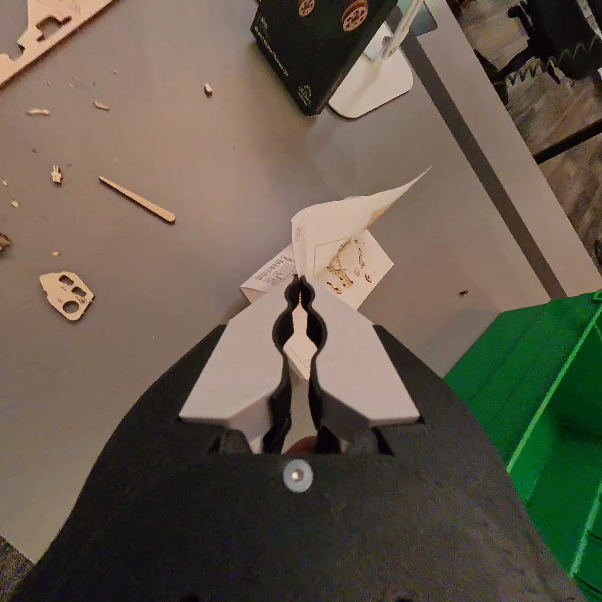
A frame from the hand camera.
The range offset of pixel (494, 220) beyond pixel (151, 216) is 7.2 inches.
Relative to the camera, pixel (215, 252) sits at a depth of 8.0 inches.
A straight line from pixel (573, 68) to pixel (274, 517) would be 73.9 inches long.
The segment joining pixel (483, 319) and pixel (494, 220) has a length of 6.2 inches.
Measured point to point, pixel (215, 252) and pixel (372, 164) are 8.3 inches apart.
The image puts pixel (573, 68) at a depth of 42.6 inches.
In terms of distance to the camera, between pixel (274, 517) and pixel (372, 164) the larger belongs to pixel (372, 164).
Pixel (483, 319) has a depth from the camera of 12.8 inches.
